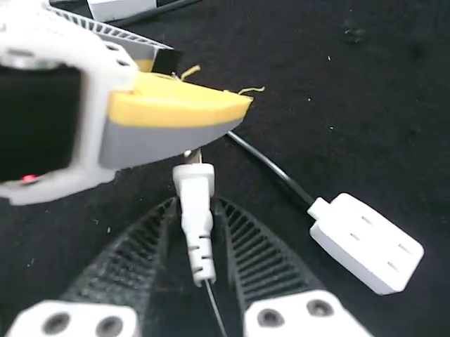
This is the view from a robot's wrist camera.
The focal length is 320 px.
The z-distance from the camera to the white two-prong plug seen at [195, 210] is 0.11 meters.
For the white outlet socket seen at [366, 241], the width is 0.03 meters.
The 3D distance between the white two-prong plug seen at [195, 210] and the white outlet socket seen at [366, 241] comes to 0.09 meters.
